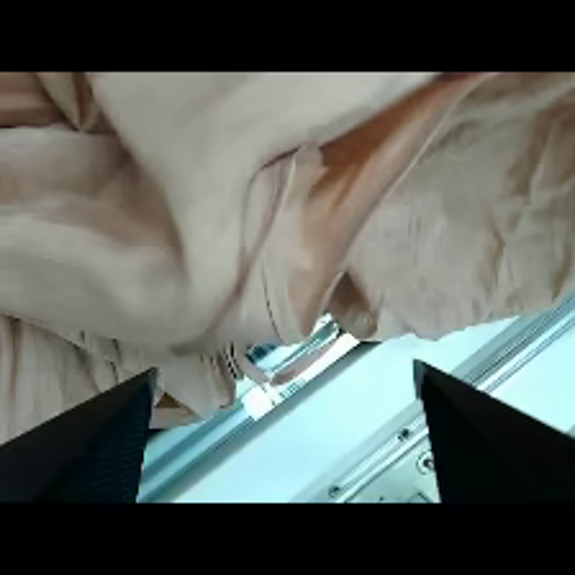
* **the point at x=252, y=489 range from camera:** 43.6cm
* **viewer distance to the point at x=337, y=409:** 43.9cm
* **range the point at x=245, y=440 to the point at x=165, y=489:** 6.2cm
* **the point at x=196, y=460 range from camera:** 41.4cm
